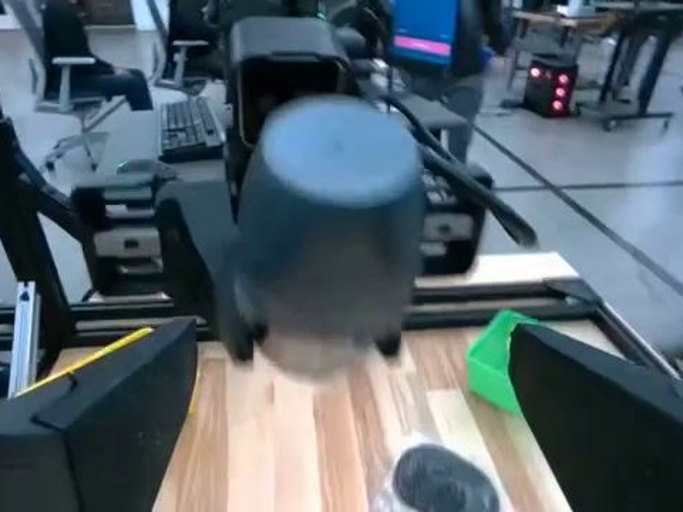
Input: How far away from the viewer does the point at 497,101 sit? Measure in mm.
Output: It's about 5007 millimeters away.
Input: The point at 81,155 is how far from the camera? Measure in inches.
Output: Looks like 126.0 inches.
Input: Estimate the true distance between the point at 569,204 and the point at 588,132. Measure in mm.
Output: My estimate is 1716 millimeters.
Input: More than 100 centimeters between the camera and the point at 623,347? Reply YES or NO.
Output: NO
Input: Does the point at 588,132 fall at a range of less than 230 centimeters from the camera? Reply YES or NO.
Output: NO
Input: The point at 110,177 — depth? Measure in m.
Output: The camera is 0.188 meters from the point at 110,177.
